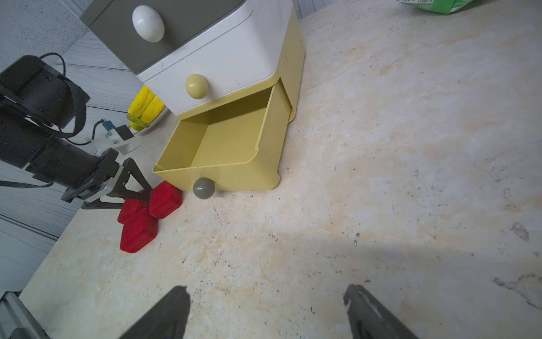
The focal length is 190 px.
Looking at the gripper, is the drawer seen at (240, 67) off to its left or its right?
Left.
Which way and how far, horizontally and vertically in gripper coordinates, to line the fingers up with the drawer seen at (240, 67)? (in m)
Left: 0.036 metres / up: 0.100 metres.
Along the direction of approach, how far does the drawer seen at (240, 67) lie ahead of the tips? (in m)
0.207 metres.
